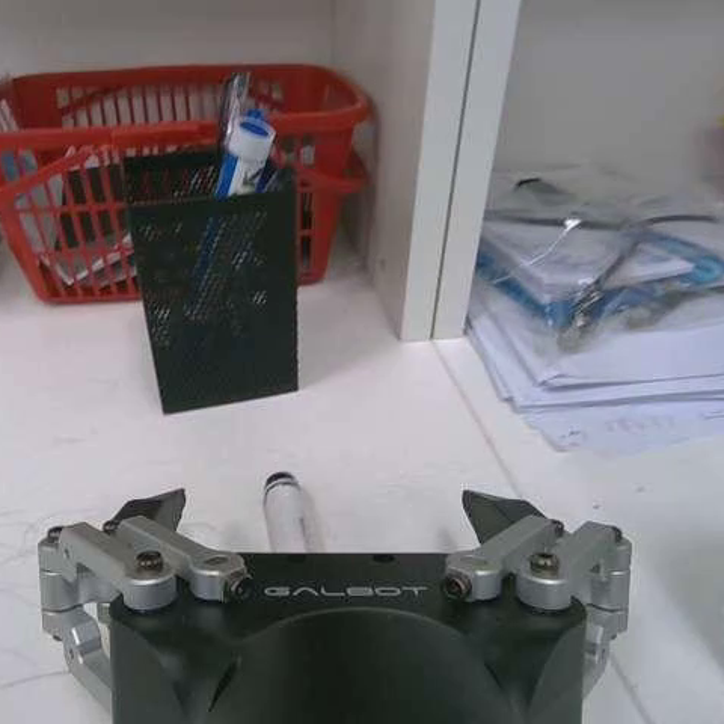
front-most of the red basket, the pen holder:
pen holder
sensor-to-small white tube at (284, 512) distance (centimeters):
23.1
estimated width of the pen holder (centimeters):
6.9
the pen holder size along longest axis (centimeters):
12.9
